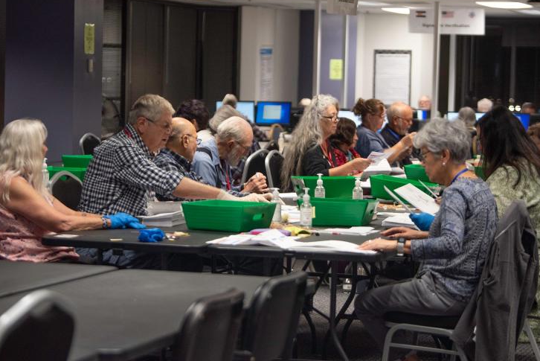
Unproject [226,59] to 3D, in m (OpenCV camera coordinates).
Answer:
(-0.81, -2.26, 19.15)

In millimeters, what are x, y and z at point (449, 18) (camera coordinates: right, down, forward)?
(3011, -2706, 17071)

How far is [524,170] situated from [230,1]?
541 inches

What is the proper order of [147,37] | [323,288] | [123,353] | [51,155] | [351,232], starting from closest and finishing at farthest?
[123,353] → [351,232] → [323,288] → [51,155] → [147,37]

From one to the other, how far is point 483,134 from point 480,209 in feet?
2.56

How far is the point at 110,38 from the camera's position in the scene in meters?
16.6

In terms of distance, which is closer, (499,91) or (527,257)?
(527,257)

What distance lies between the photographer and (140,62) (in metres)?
17.3

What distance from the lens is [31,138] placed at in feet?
14.2

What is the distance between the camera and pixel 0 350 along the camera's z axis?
5.82 ft

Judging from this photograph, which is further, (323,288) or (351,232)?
(323,288)

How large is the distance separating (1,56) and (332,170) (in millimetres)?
8619

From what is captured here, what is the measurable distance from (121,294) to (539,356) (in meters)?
2.33

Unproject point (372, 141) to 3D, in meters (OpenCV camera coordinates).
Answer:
(0.84, -0.33, 8.41)

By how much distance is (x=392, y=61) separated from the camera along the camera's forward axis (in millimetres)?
20193

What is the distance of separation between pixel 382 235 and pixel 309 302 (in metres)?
1.40

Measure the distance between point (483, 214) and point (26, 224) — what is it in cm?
190

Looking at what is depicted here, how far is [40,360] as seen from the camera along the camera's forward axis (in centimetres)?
189

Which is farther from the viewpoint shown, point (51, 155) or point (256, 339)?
point (51, 155)

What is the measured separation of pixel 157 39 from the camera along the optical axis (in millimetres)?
17848

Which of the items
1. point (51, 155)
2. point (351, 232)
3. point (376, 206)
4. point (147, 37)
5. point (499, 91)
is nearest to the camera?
point (351, 232)

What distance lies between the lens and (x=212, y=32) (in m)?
19.1

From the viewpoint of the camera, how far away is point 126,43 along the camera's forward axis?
16.9m
